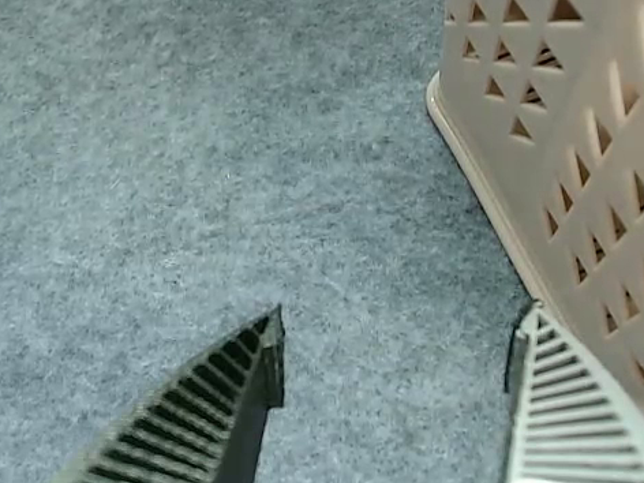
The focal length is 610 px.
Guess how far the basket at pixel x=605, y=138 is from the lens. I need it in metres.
0.131 metres
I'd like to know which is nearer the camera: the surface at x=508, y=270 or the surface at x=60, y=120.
the surface at x=508, y=270
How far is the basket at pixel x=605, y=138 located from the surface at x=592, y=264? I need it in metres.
0.039 metres
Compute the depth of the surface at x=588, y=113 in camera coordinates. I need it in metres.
0.133 metres
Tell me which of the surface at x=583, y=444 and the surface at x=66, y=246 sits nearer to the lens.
the surface at x=583, y=444
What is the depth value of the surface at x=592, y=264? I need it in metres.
0.157 metres
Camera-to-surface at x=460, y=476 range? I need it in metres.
0.184 metres
